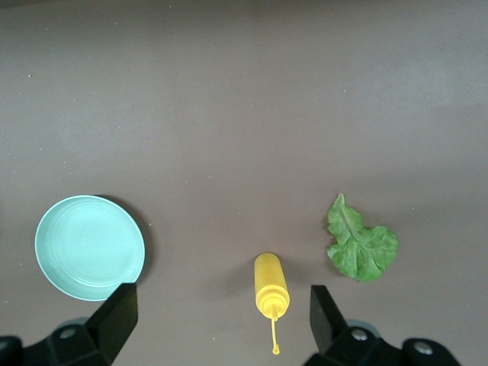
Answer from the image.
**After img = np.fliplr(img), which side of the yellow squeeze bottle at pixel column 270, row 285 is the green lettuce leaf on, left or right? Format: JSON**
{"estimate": "left"}

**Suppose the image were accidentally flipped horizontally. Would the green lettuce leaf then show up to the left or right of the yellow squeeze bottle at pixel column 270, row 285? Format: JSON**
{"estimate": "left"}

